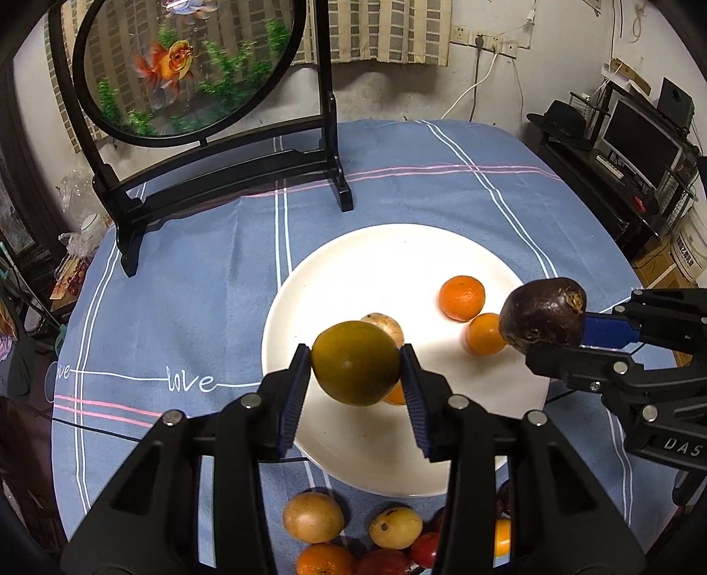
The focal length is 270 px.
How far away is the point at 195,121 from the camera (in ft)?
0.84

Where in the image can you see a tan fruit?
(385, 325)

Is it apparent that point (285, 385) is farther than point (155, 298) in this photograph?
No

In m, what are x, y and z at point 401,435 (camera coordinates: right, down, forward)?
(0.038, 0.123, 0.189)

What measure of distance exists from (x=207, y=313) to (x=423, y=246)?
9.52 inches

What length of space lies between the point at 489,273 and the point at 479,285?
41 millimetres

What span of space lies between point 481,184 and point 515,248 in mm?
129

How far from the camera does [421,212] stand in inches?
13.28

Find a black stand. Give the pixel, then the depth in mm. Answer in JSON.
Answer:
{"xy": [228, 140], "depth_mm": 292}

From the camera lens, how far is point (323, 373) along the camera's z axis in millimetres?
107

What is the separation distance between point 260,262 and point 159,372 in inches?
6.76

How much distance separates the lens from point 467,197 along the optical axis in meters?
0.35

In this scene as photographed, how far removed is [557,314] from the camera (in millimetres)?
90

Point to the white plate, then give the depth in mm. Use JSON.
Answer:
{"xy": [389, 265], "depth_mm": 280}

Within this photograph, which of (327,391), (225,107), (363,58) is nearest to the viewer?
(327,391)

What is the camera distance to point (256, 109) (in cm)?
79.8

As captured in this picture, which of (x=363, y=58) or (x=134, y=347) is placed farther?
(x=363, y=58)

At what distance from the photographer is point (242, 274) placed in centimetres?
28.8

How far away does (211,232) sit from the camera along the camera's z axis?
0.33m

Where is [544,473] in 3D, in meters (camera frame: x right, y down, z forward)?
(0.048, 0.048, 0.042)
